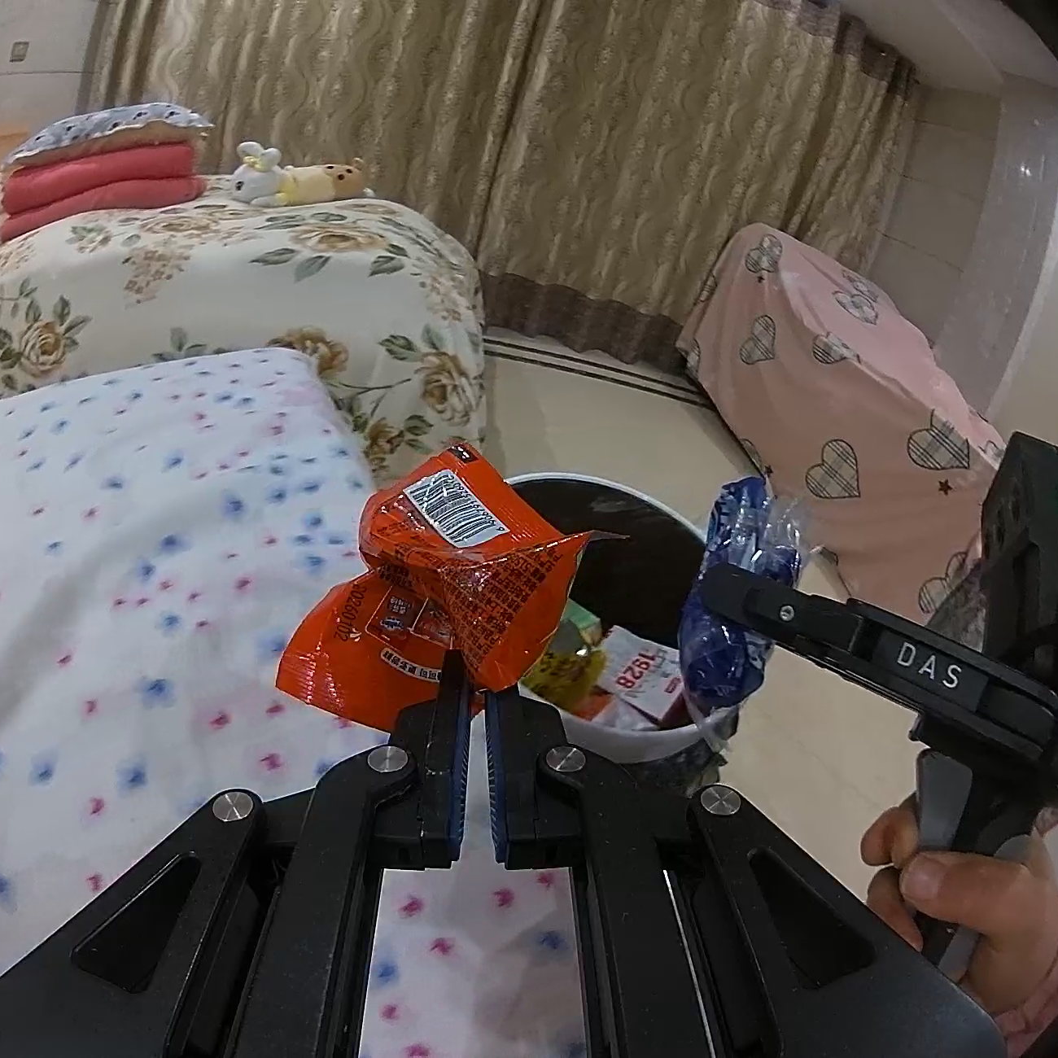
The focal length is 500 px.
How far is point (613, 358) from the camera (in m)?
2.013
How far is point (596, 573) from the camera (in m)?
0.393
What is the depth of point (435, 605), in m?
0.109
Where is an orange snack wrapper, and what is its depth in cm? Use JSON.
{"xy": [469, 570], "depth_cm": 10.0}
